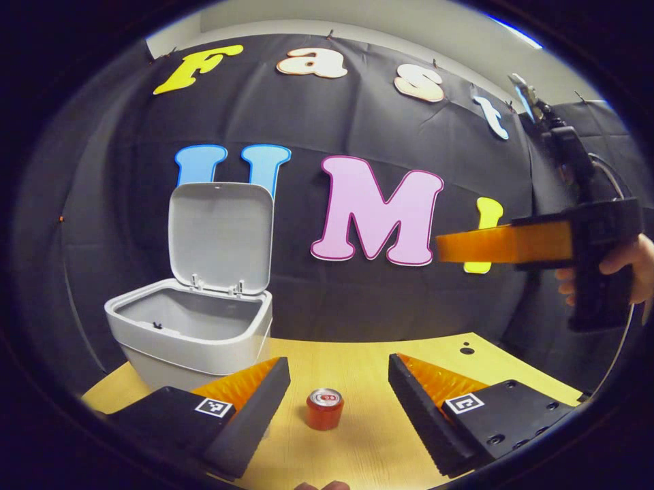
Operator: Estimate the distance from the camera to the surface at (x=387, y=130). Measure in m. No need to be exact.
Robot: 0.53 m
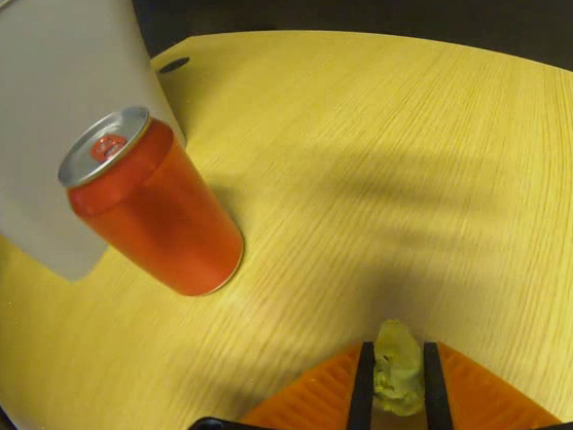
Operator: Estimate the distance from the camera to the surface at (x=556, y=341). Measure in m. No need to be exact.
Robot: 0.11 m
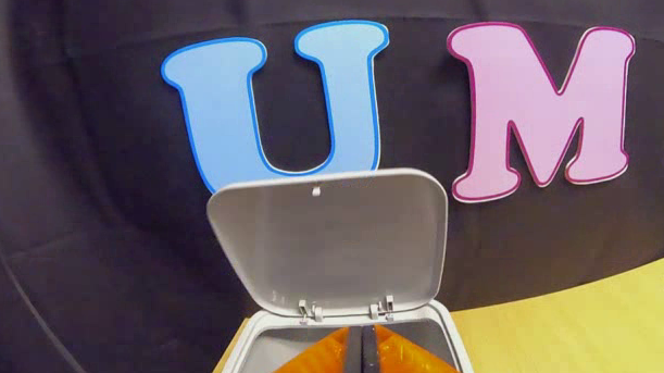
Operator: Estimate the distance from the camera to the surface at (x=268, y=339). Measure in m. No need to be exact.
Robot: 0.36 m
